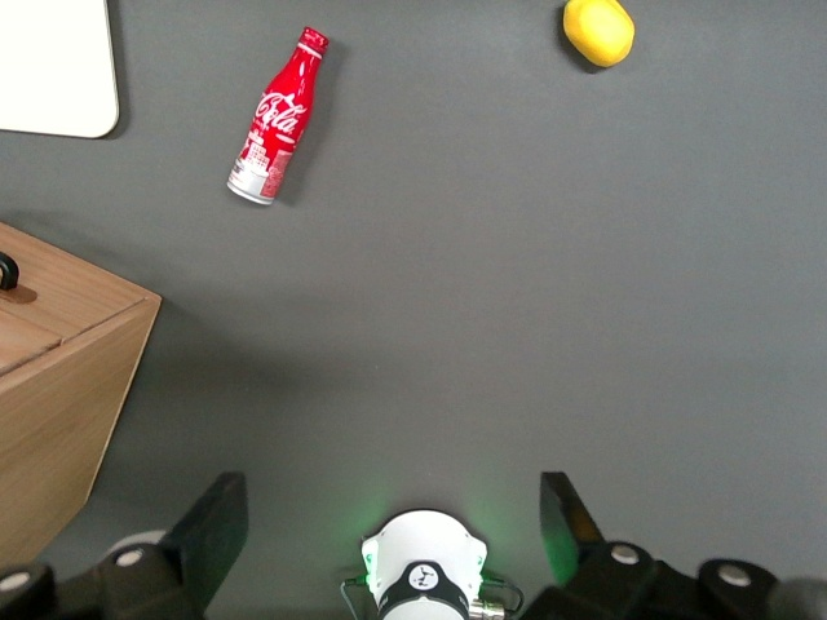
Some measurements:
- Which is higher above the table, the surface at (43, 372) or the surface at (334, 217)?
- The surface at (43, 372) is higher.
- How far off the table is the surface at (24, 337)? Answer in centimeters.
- Its height is 17.6cm.
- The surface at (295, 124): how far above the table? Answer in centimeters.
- It's 4.3cm up.
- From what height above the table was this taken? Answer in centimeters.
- The camera is at 59.9cm.
